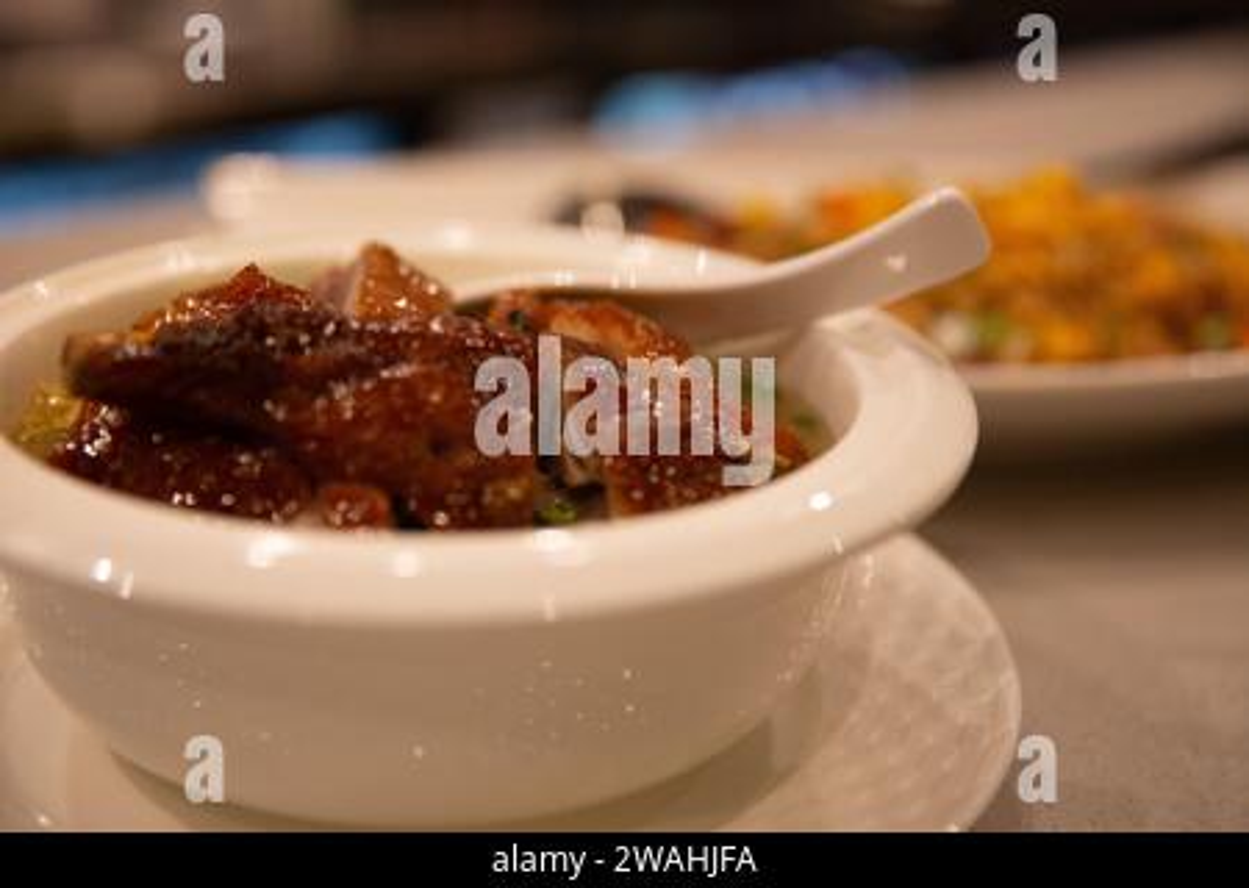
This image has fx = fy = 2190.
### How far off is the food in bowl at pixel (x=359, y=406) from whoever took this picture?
It's about 0.37 m away.

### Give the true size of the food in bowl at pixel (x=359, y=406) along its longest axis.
My estimate is 0.14 m.

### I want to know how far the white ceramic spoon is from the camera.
The white ceramic spoon sits about 0.45 m away.

